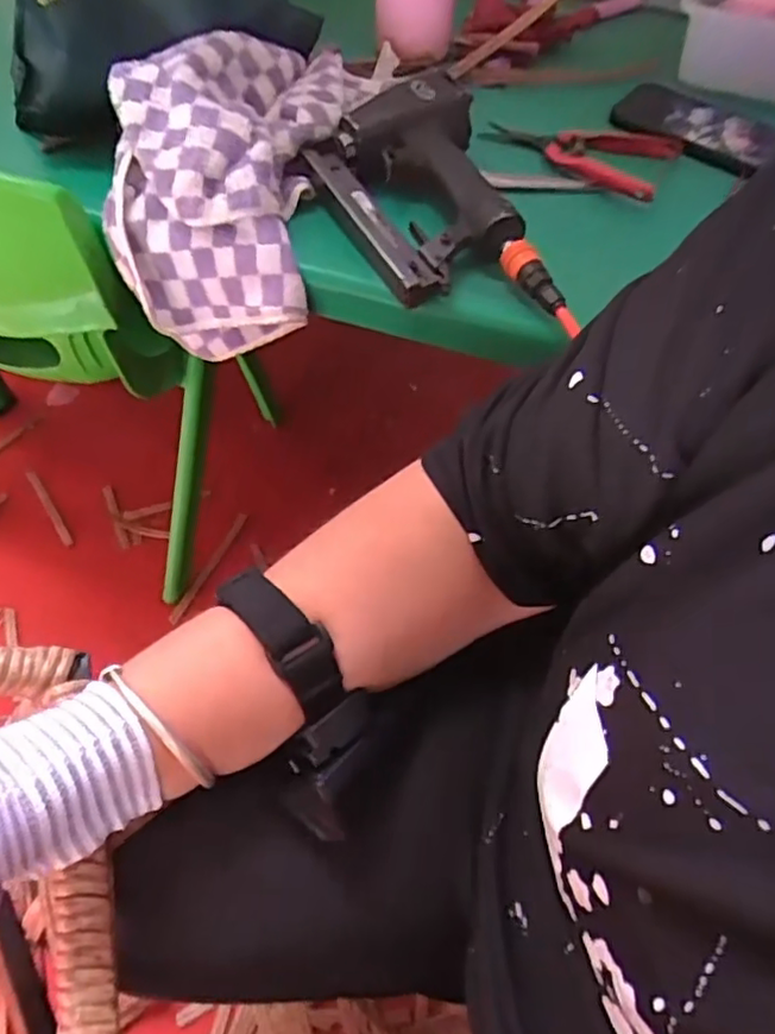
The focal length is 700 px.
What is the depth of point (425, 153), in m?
0.50
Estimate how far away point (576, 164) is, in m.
0.56
